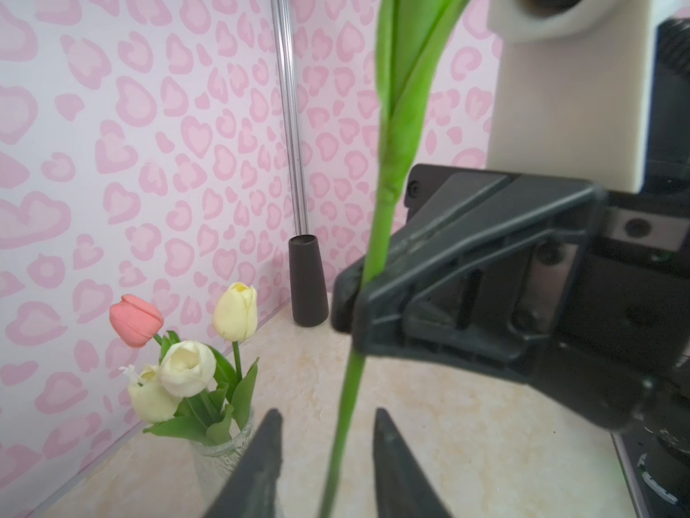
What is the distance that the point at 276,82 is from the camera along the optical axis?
75.8cm

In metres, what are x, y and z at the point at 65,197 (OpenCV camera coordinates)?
(-0.414, -0.086, 0.398)

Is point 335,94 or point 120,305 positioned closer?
point 120,305

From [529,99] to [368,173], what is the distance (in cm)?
69.9

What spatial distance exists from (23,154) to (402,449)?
0.554 m

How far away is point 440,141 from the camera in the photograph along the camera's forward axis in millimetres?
692

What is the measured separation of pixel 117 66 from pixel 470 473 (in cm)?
79.7

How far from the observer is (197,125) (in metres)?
0.575

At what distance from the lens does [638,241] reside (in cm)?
9.5

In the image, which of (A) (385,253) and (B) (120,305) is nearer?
(A) (385,253)

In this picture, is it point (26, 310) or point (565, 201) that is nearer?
point (565, 201)

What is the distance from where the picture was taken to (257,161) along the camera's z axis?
0.732 m

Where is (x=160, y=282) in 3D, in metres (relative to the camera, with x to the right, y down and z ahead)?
(-0.361, 0.042, 0.538)

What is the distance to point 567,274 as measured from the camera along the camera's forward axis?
0.094 metres

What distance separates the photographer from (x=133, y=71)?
18.20 inches

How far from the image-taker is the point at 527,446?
18.37 inches

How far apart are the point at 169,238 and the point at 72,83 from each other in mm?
260
